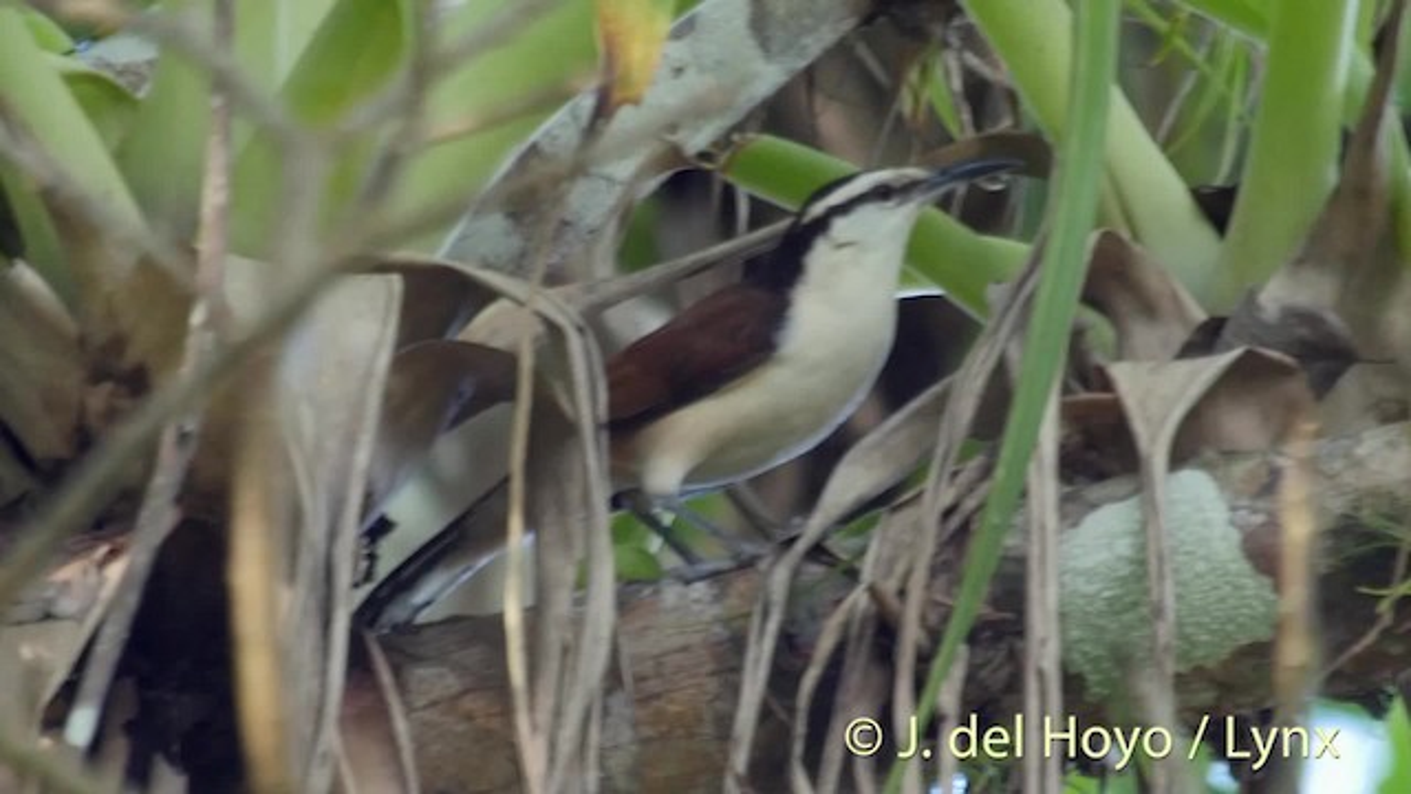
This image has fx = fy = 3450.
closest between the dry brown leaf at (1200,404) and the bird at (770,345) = The dry brown leaf
